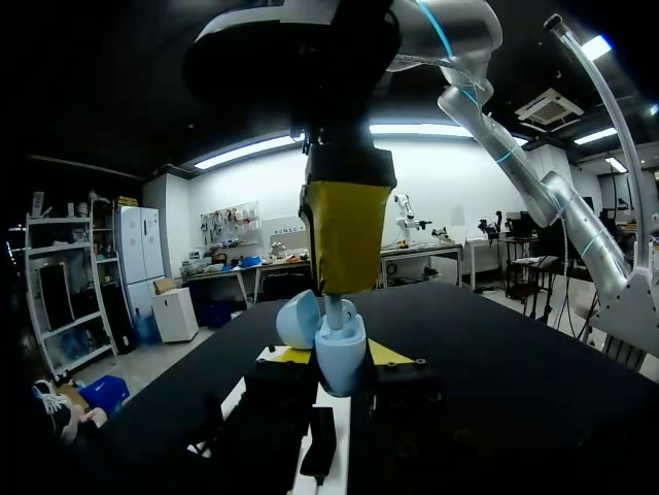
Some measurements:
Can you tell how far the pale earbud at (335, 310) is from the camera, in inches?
approx. 3.6 inches

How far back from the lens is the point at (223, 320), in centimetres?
approx. 248.1 centimetres

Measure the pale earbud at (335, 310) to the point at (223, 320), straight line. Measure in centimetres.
approx. 297.3 centimetres

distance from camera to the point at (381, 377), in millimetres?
approx. 70 millimetres

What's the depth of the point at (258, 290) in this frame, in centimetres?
approx. 280.4 centimetres

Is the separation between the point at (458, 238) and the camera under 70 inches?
no

